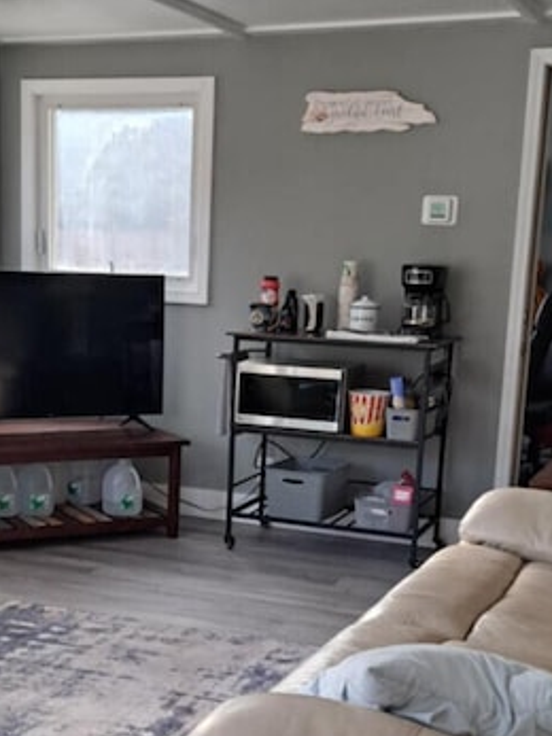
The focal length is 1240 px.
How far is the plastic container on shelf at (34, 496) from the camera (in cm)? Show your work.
Opposite edges: (36, 465), (36, 521)
Physical size ≈ 26.3 cm
Size in pixels = 521 − 465 = 56 px
Distance = focal length × physical size / size in pixels = 1240 × 26.3 / 56 = 582.4 cm
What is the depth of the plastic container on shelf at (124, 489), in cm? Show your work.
Opposite edges: (122, 460), (122, 518)
Physical size ≈ 27.2 cm
Size in pixels = 518 − 460 = 58 px
Distance = focal length × physical size / size in pixels = 1240 × 27.2 / 58 = 581.5 cm
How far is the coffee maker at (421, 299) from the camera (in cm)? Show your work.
Opposite edges: (425, 263), (425, 336)
Physical size ≈ 31.9 cm
Size in pixels = 336 − 263 = 73 px
Distance = focal length × physical size / size in pixels = 1240 × 31.9 / 73 = 541.9 cm
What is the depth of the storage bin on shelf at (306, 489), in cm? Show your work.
Opposite edges: (264, 492), (347, 492)
Physical size ≈ 37.3 cm
Size in pixels = 347 − 264 = 83 px
Distance = focal length × physical size / size in pixels = 1240 × 37.3 / 83 = 557.3 cm
